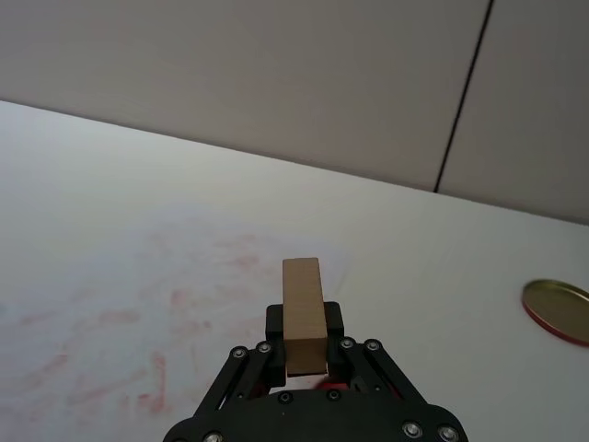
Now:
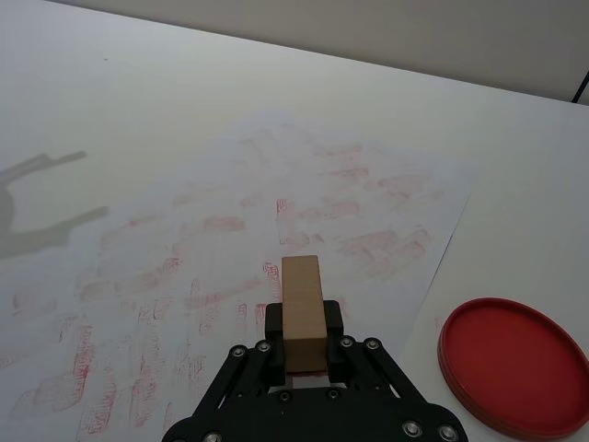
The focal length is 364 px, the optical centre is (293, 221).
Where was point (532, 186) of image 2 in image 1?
[392, 265]
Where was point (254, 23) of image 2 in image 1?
[168, 123]
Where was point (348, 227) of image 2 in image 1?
[235, 313]
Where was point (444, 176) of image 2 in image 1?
[322, 260]
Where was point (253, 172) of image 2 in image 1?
[154, 265]
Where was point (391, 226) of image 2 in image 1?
hidden
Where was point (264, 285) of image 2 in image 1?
[152, 375]
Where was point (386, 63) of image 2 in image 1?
[284, 158]
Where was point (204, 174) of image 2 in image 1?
[107, 269]
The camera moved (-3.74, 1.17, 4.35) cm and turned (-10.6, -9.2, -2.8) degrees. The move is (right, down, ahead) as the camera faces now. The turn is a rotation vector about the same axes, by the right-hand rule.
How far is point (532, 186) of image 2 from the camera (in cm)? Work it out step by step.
In image 1: (392, 265)
Lens distortion: small
With the camera's turn undone = (392, 265) rotated by (10.6, 9.2, 2.8) degrees = (457, 204)
Parallax in x = 457 - 532 = -75 px
Pixels from centre = 457 - 293 = 164 px
Depth = (focal length * move right - pixels from centre * move ahead) / parallax = (364 * (-3.74) - 164 * 4.35) / (-75) = (-1361.36 - 713.4) / (-75) = -2074.76 / (-75) = 27.7 cm
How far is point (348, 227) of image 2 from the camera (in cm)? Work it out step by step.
In image 1: (235, 313)
Lens distortion: small
With the camera's turn undone = (235, 313) rotated by (10.6, 9.2, 2.8) degrees = (292, 242)
Parallax in x = 292 - 348 = -56 px
Pixels from centre = 292 - 293 = -1 px
Depth = (focal length * move right - pixels from centre * move ahead) / parallax = (364 * (-3.74) - (-1) * 4.35) / (-56) = (-1361.36 - (-4.35)) / (-56) = -1357.01 / (-56) = 24.2 cm
